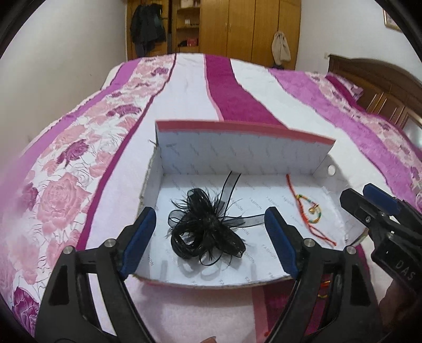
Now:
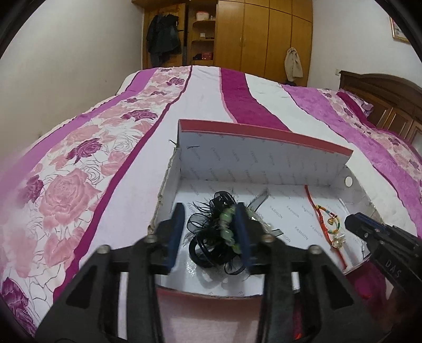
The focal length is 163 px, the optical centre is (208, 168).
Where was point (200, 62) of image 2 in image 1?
[185, 48]
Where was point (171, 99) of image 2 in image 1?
[155, 91]
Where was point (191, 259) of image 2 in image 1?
[174, 251]
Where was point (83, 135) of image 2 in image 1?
[70, 136]
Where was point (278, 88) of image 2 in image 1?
[265, 73]
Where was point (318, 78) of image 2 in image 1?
[307, 61]
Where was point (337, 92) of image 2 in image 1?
[325, 75]
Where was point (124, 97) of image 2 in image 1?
[109, 91]
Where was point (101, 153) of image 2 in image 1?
[88, 155]
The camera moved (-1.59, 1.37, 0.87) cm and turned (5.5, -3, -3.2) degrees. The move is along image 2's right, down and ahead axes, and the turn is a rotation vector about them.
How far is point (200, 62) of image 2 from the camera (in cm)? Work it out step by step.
Match in image 1: (185, 48)
Lens distortion: too large to triangulate
Estimated depth ~ 220.3 cm
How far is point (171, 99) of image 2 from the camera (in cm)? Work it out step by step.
Match in image 1: (155, 91)
Lens distortion: too large to triangulate
Estimated depth ~ 60.1 cm
